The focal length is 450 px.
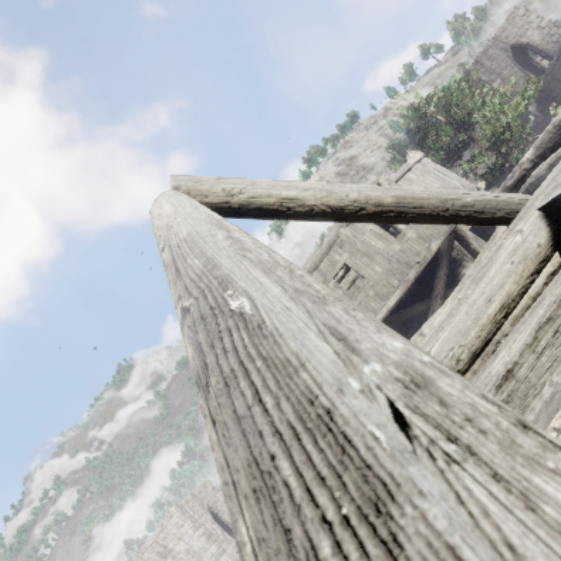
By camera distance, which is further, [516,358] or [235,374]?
[516,358]

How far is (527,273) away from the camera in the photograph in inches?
159

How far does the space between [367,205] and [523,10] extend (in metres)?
33.4

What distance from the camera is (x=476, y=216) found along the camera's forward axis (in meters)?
5.71

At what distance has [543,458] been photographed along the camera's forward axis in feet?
1.34

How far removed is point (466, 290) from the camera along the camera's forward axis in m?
5.58

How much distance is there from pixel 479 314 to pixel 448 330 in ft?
1.05

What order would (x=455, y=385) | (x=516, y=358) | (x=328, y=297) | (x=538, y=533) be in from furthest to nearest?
(x=516, y=358), (x=328, y=297), (x=455, y=385), (x=538, y=533)

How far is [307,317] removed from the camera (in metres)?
0.88

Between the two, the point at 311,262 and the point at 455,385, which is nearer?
the point at 455,385

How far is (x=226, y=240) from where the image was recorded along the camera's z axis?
5.57ft

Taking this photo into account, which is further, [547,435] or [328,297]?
[328,297]

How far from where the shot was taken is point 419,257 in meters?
14.0

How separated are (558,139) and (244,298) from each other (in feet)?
28.3

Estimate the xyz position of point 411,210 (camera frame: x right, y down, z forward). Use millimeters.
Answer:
(1630, -861, 5464)

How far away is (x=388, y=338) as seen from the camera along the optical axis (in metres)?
0.73

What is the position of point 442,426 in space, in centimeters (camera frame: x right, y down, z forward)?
(17, 16, 47)

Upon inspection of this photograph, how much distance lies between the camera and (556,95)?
89.2 feet

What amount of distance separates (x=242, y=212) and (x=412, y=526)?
4766 millimetres

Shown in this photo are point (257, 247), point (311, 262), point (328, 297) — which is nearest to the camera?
point (328, 297)

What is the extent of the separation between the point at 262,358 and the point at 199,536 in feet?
105

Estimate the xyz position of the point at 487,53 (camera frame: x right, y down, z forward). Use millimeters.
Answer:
(14126, -15434, 29421)

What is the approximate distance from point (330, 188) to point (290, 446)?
488 cm
